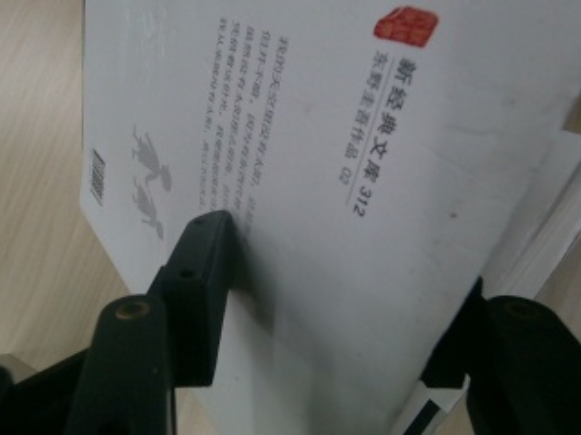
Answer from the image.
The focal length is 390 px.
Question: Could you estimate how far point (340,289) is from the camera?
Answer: 8.0 centimetres

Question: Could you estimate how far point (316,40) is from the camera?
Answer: 7.7 centimetres

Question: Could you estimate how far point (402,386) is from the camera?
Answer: 7.4 centimetres

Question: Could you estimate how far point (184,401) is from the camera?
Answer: 22.4 centimetres

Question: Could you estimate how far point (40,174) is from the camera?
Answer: 28.3 centimetres

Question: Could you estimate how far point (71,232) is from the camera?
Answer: 26.6 centimetres

